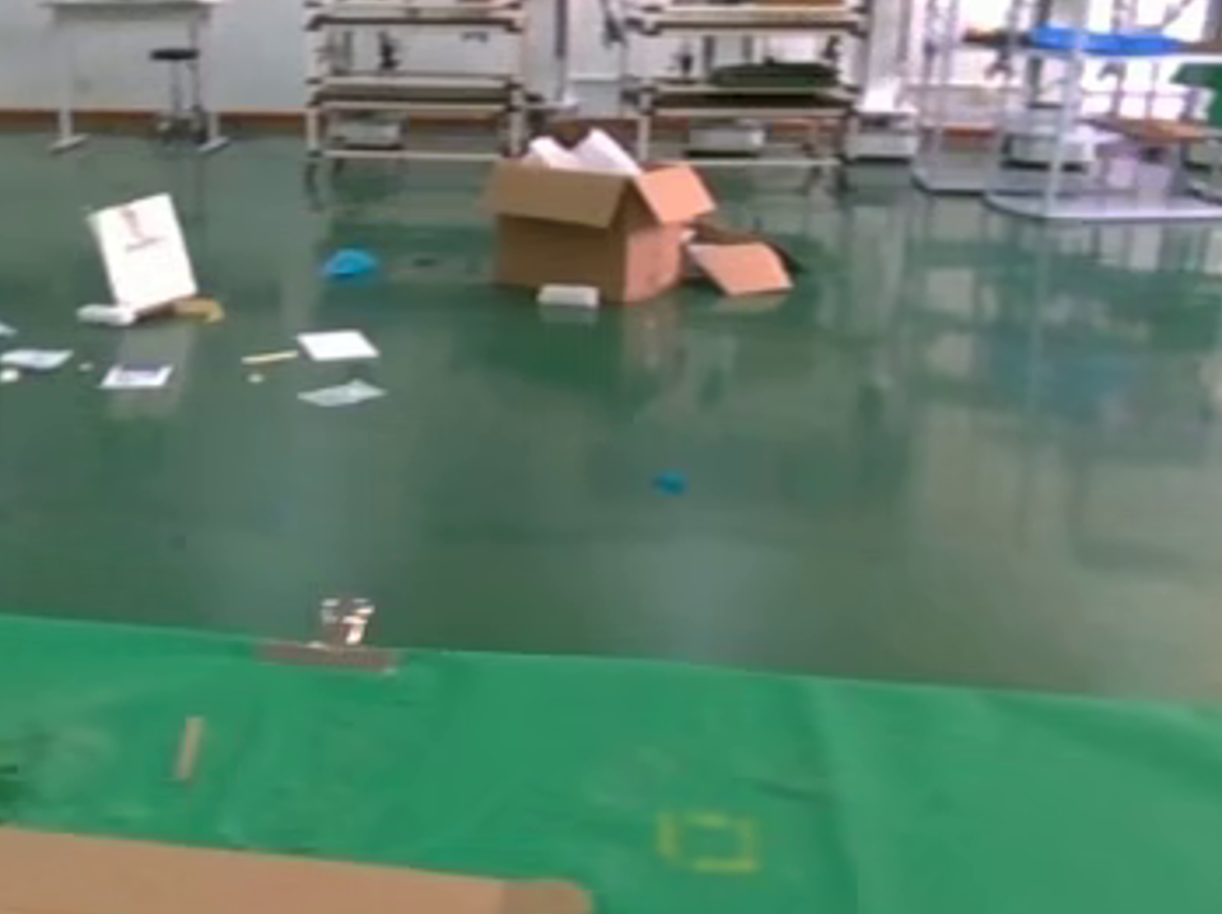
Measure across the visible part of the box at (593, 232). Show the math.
Physical size ≈ 57.3 cm
Edges: (497, 230), (679, 235)
Apparent size = sqrt((679 - 497)^2 + (235 - 230)^2) = 182 px
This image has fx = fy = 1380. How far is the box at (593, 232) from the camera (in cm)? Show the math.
Distance from the camera = focal length * physical size / apparent size = 1380 * 57.3 / 182 = 434.5 cm
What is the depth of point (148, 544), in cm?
276.7
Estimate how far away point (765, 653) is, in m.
2.48
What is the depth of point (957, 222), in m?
5.87
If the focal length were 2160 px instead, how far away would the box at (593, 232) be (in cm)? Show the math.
Distance from the camera = focal length * physical size / apparent size = 2160 * 57.3 / 182 = 680.0 cm
